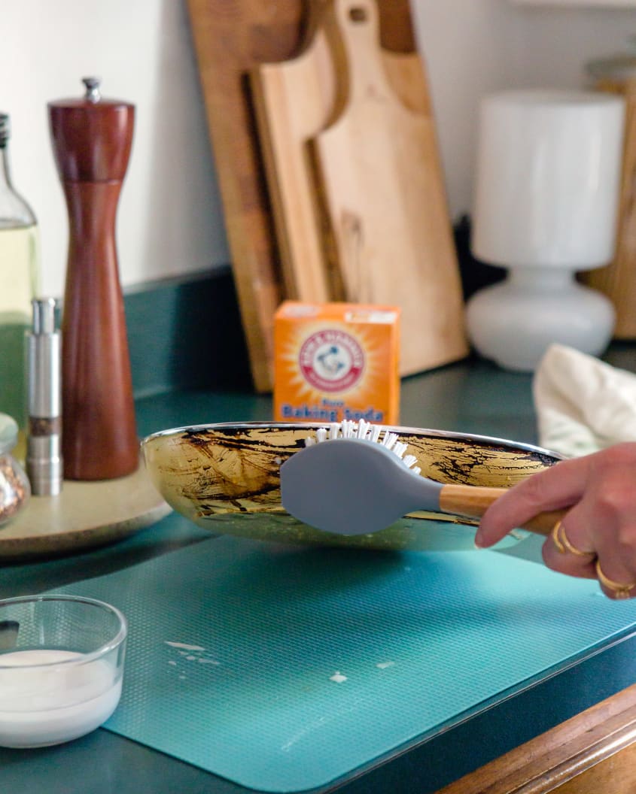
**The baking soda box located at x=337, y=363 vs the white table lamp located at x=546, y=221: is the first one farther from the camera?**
no

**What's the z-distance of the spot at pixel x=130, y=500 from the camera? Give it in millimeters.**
1215 millimeters

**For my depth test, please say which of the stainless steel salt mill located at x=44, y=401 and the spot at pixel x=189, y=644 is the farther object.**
the stainless steel salt mill located at x=44, y=401

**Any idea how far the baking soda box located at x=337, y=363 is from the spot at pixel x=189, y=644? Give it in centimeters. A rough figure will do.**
30 centimeters

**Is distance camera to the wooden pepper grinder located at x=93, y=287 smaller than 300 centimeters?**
yes

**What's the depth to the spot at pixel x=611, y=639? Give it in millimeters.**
1064 millimeters

